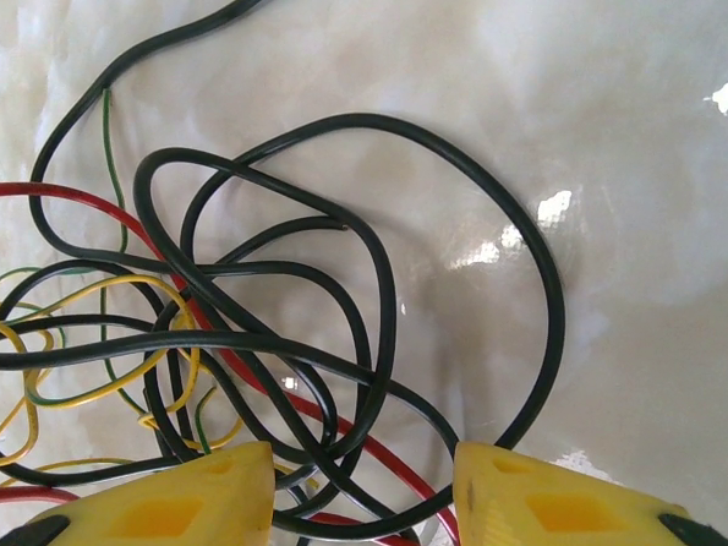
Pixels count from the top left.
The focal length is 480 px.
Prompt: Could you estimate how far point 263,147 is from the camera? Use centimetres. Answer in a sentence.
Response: Point 263,147 sits 12.1 cm from the camera.

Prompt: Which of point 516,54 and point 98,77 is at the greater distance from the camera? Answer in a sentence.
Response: In terms of distance to the camera, between point 516,54 and point 98,77 the larger belongs to point 98,77.

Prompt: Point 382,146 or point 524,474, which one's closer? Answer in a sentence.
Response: Of point 524,474 and point 382,146, the lower depth value goes to point 524,474.

